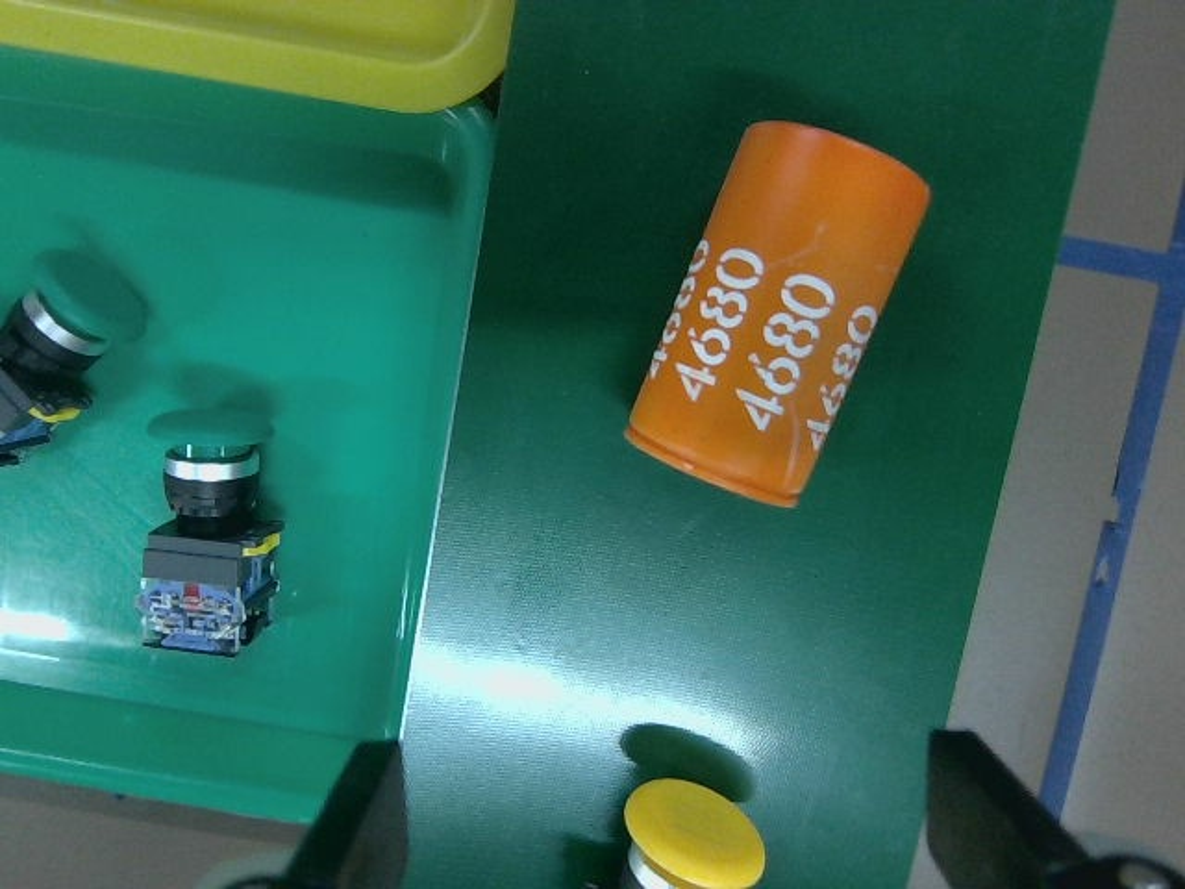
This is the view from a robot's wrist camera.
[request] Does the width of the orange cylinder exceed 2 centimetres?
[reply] Yes
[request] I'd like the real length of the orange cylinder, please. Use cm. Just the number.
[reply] 7.6
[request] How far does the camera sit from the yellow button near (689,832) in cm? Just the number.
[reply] 22.7
